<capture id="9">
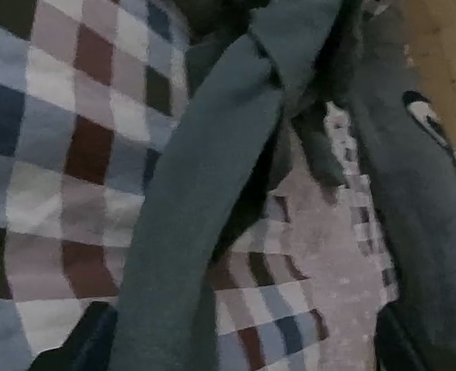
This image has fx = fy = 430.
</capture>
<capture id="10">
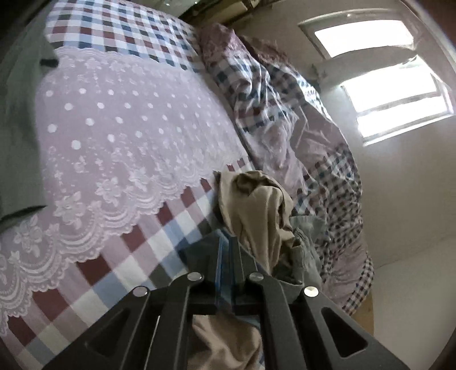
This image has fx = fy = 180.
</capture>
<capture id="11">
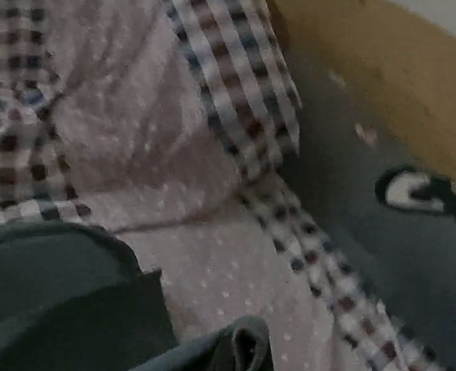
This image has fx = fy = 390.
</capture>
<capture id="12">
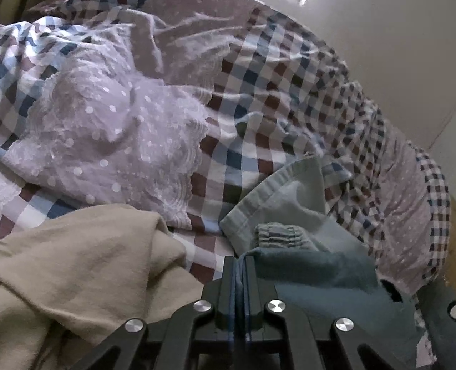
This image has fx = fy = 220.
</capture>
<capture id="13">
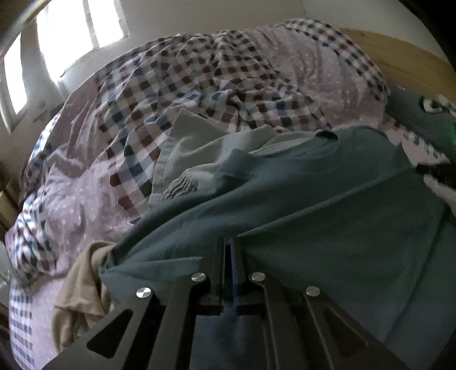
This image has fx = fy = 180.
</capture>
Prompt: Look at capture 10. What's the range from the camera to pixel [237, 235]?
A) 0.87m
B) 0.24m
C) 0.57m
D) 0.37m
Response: B

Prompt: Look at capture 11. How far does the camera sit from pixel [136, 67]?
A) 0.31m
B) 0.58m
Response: B

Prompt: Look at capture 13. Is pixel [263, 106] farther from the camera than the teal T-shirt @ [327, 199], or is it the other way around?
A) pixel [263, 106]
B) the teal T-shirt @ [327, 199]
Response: A

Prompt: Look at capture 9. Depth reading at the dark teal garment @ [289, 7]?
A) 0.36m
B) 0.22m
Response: B

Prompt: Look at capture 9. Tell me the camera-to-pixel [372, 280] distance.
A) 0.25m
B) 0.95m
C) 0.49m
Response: C

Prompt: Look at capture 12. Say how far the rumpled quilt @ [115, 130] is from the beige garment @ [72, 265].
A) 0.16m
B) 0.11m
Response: A

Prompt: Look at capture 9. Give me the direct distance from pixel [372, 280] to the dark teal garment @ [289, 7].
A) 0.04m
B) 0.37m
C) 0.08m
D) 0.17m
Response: B

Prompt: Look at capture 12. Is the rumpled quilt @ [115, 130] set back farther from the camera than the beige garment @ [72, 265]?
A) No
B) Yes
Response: B

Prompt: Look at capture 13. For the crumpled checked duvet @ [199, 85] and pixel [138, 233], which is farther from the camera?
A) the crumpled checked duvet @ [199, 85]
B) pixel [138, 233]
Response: A

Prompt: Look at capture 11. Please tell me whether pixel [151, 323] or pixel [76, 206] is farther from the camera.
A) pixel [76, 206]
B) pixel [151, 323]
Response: A

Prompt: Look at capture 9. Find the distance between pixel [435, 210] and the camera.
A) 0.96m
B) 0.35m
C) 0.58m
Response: C

